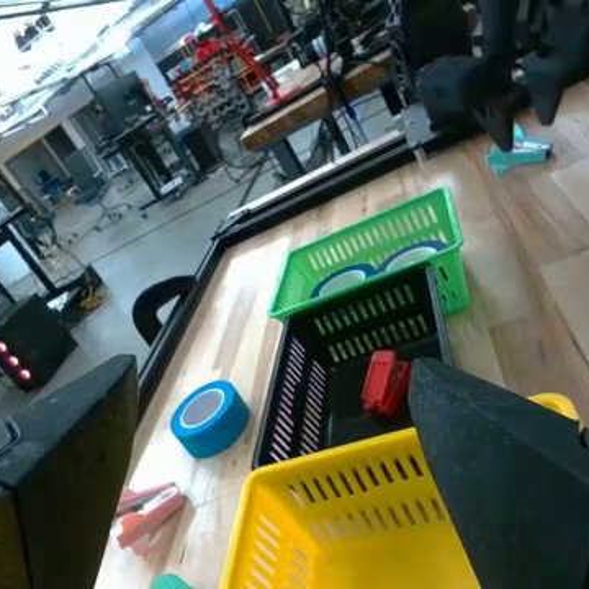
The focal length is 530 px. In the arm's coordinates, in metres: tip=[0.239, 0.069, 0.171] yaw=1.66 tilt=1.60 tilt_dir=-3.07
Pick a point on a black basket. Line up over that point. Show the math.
Black basket: at (382, 318)
Where the gripper would land: below the picture
Gap right in the picture ≈ 0.041 m
Gap up in the picture ≈ 0.263 m
Picture right, in the arm's axes = (cos(yaw), sin(yaw)) = (cos(1.66), sin(1.66)) = (-0.089, 0.996)
Picture up, in the arm's axes = (-sin(yaw), cos(yaw)) = (-0.996, -0.089)
Move = gap right × picture right + gap up × picture up = 0.041 × (-0.089, 0.996) + 0.263 × (-0.996, -0.089) = (-0.266, 0.017) m
Goal = tip + move = (0.239, 0.069) + (-0.266, 0.017) = (-0.027, 0.086) m
Distance to move = √((-0.266)² + 0.017²) = 0.267 m
Lined up already (within 0.02 m)? 0.267 ≥ 0.02, so no
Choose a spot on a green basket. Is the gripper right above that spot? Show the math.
Green basket: at (418, 221)
Where the gripper would land: below the picture
Gap right in the picture ≈ 0.113 m
Gap up in the picture ≈ 0.355 m
Picture right, in the arm's axes = (cos(yaw), sin(yaw)) = (cos(1.66), sin(1.66)) = (-0.089, 0.996)
Picture up, in the arm's axes = (-sin(yaw), cos(yaw)) = (-0.996, -0.089)
Move = gap right × picture right + gap up × picture up = 0.113 × (-0.089, 0.996) + 0.355 × (-0.996, -0.089) = (-0.364, 0.081) m
Goal = tip + move = (0.239, 0.069) + (-0.364, 0.081) = (-0.125, 0.150) m
Distance to move = √((-0.364)² + 0.081²) = 0.373 m
Lined up (within 0.02 m)? 0.373 ≥ 0.02, so no
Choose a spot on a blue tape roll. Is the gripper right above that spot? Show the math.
Blue tape roll: at (211, 416)
Where the gripper would land: below the picture
Gap right in the picture ≈ -0.107 m
Gap up in the picture ≈ 0.263 m
Picture right, in the arm's axes = (cos(yaw), sin(yaw)) = (cos(1.66), sin(1.66)) = (-0.089, 0.996)
Picture up, in the arm's axes = (-sin(yaw), cos(yaw)) = (-0.996, -0.089)
Move = gap right × picture right + gap up × picture up = -0.107 × (-0.089, 0.996) + 0.263 × (-0.996, -0.089) = (-0.252, -0.130) m
Goal = tip + move = (0.239, 0.069) + (-0.252, -0.130) = (-0.013, -0.061) m
Distance to move = √((-0.252)² + (-0.130)²) = 0.284 m
Lined up (within 0.02 m)? 0.284 ≥ 0.02, so no
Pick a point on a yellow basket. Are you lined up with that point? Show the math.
Yellow basket: at (342, 522)
Where the gripper would land: below the picture
Gap right in the picture ≈ -0.035 m
Gap up in the picture ≈ 0.126 m
Picture right, in the arm's axes = (cos(yaw), sin(yaw)) = (cos(1.66), sin(1.66)) = (-0.089, 0.996)
Picture up, in the arm's axes = (-sin(yaw), cos(yaw)) = (-0.996, -0.089)
Move = gap right × picture right + gap up × picture up = -0.035 × (-0.089, 0.996) + 0.126 × (-0.996, -0.089) = (-0.122, -0.046) m
Goal = tip + move = (0.239, 0.069) + (-0.122, -0.046) = (0.117, 0.023) m
Distance to move = √((-0.122)² + (-0.046)²) = 0.130 m
Lined up (within 0.02 m)? 0.130 ≥ 0.02, so no
